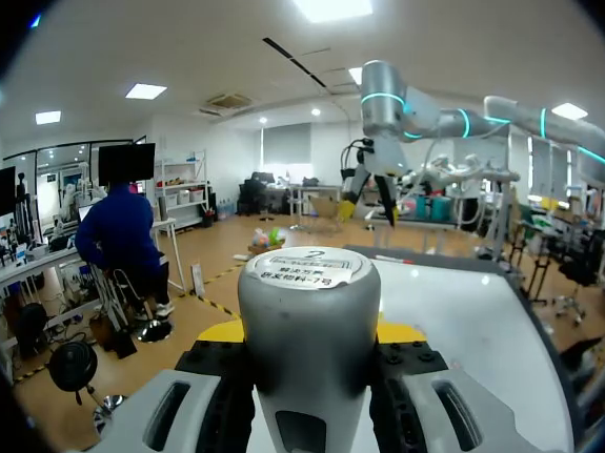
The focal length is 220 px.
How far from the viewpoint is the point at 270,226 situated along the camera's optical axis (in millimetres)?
4594

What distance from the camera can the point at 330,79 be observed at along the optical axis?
115.97 inches

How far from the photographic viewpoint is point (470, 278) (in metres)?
0.552

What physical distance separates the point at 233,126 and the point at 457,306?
5957mm

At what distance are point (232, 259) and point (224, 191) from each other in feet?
9.996

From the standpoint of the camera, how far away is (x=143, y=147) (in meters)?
1.602

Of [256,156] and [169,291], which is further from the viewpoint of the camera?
[256,156]

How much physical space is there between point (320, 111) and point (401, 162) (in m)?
4.802

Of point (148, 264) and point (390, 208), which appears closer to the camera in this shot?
point (390, 208)

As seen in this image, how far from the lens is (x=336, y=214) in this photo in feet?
12.357

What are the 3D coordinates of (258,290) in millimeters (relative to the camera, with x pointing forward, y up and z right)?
(66, -20, -14)

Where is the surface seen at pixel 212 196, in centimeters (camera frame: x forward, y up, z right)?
(499.1, 72.4, -216.6)

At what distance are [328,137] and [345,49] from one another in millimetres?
3118

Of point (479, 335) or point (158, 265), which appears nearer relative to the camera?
point (479, 335)

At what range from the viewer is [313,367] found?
6.3cm

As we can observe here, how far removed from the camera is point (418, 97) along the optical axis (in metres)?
0.426

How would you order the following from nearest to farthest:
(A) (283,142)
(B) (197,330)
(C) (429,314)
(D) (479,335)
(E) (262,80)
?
1. (D) (479,335)
2. (C) (429,314)
3. (B) (197,330)
4. (E) (262,80)
5. (A) (283,142)

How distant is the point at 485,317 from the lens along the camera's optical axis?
35.6 centimetres

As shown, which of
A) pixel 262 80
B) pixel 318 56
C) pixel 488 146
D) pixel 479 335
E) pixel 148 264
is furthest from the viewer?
pixel 488 146

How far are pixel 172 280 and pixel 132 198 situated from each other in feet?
4.750

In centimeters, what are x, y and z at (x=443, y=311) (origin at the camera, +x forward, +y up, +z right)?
(42.1, -20.3, 32.9)

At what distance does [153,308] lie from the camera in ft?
4.723

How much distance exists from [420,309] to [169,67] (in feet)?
11.342
